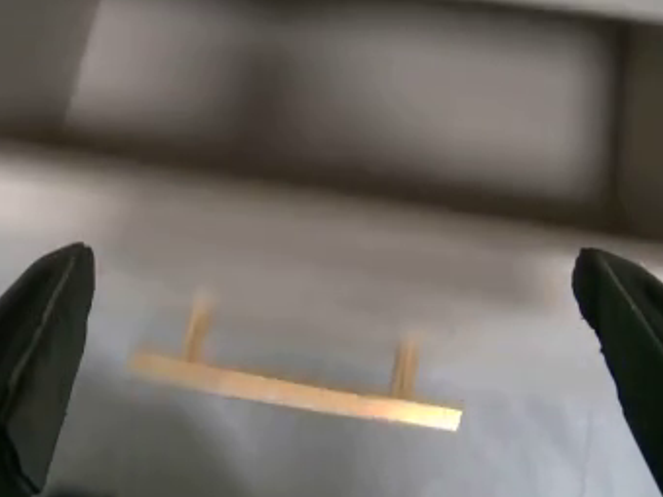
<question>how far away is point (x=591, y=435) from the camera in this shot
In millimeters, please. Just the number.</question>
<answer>674</answer>
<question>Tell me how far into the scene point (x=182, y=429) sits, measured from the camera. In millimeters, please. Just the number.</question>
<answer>684</answer>
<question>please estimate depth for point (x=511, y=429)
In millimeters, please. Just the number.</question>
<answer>676</answer>
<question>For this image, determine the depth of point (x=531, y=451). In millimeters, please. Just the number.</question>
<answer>669</answer>
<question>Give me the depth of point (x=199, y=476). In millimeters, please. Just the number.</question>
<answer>673</answer>
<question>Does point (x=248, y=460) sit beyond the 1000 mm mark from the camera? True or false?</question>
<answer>False</answer>
